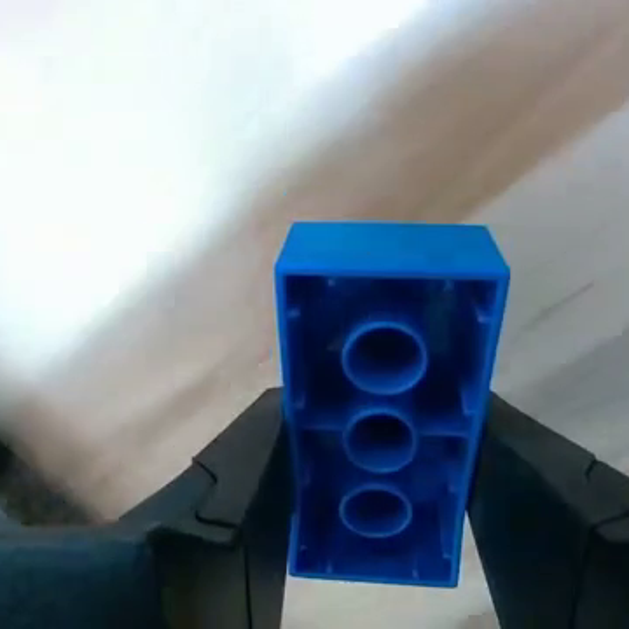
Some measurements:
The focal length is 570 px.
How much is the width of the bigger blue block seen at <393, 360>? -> 3.0 cm
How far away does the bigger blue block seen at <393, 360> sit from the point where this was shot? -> 8.6 cm
